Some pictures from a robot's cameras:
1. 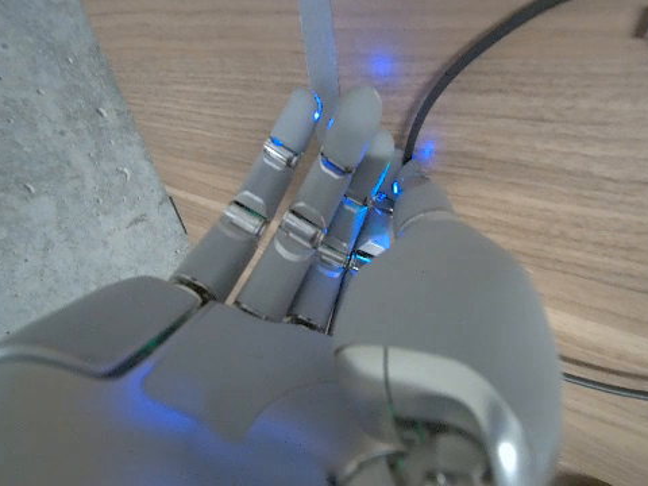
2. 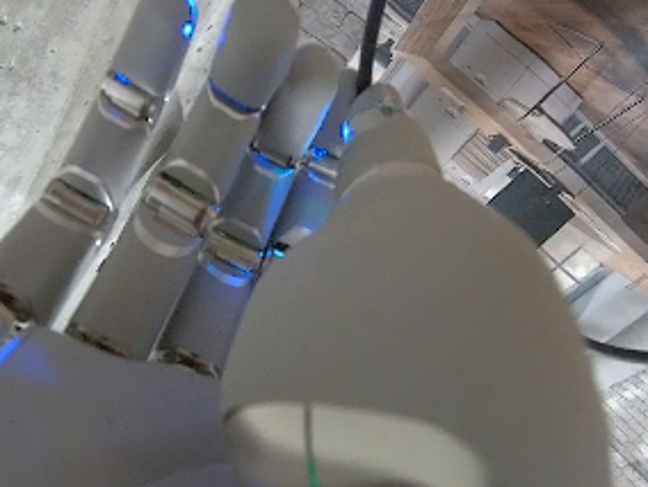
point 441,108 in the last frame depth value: 59 cm.
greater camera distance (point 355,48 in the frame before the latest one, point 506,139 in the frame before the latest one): Point 355,48 in the frame before the latest one.
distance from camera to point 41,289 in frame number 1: 28 cm.
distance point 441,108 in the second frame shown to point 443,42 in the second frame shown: 7 cm.
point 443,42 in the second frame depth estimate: 59 cm.
